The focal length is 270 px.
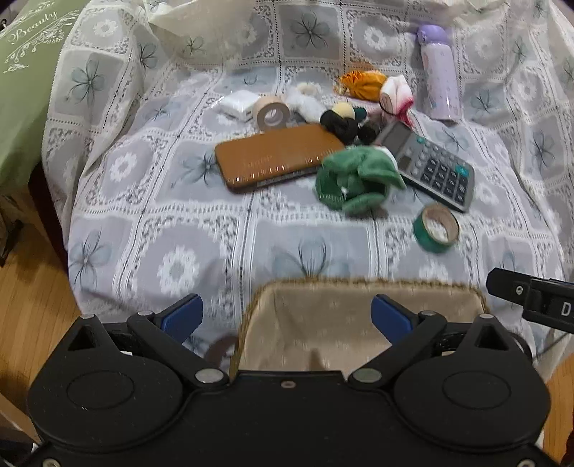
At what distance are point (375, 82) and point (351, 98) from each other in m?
0.056

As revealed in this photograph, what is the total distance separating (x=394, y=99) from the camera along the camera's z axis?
0.332 m

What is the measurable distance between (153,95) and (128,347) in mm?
488

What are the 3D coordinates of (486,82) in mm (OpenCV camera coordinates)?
(392, -305, 357)

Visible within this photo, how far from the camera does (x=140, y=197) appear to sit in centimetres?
26.8

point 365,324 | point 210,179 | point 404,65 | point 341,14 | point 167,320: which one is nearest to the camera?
point 167,320

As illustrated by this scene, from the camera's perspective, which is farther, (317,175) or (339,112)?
(339,112)

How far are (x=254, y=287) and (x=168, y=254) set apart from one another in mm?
88

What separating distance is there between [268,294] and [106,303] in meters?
0.184

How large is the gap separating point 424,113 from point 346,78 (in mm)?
166

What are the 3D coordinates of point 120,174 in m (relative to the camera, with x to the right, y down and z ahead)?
(-0.216, -0.077, 0.285)

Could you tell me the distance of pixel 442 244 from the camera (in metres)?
0.226

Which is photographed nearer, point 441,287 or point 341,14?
point 441,287

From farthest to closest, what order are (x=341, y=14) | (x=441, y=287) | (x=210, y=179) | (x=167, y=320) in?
(x=341, y=14) → (x=210, y=179) → (x=441, y=287) → (x=167, y=320)

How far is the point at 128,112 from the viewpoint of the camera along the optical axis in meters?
0.335

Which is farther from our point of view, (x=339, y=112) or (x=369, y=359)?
(x=339, y=112)

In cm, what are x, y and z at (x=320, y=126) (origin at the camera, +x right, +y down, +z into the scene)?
(4.0, -14.0, 32.4)

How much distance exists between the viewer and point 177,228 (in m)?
0.246

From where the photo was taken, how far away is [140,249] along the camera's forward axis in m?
0.237

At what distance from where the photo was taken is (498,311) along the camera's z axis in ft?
0.743

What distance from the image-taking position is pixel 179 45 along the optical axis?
0.391m

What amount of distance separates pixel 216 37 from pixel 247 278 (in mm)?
455

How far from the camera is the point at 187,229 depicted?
24.5 centimetres
